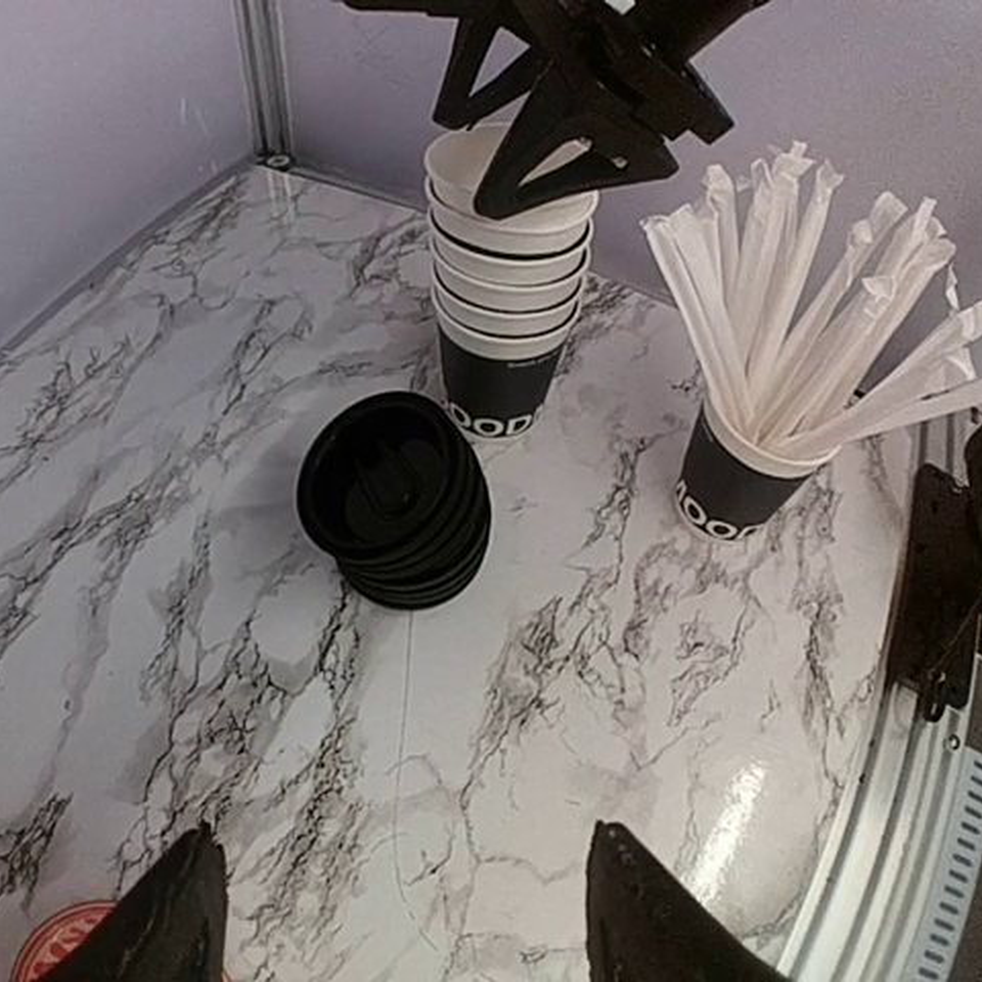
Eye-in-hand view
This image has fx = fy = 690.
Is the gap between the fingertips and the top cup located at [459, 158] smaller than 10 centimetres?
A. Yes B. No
B.

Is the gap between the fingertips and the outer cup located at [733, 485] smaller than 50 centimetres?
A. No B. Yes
B.

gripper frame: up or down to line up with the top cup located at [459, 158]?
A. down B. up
B.

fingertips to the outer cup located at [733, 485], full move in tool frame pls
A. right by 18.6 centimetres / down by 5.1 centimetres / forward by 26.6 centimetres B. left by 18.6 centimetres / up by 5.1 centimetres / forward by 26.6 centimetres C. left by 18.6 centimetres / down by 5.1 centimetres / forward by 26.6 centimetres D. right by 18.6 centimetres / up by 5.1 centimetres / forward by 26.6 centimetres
A.

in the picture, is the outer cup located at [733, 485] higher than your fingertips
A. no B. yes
B.

